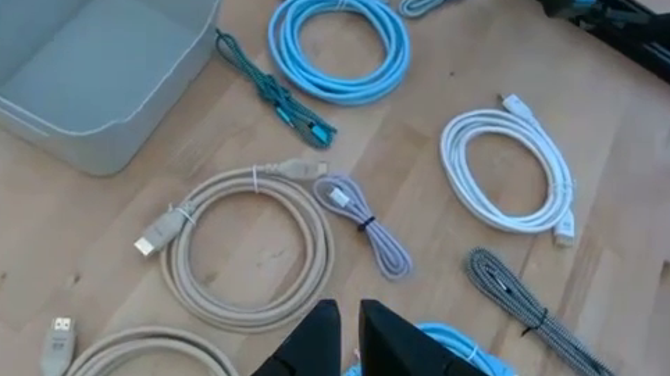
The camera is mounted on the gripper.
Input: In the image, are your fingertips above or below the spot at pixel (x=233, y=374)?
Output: In the image, the fingertips are above the spot at pixel (x=233, y=374).
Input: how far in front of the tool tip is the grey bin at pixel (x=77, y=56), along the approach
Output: That'd be 339mm.
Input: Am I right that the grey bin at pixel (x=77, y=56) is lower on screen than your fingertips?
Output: No.
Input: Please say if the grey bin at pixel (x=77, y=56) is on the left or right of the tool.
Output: left
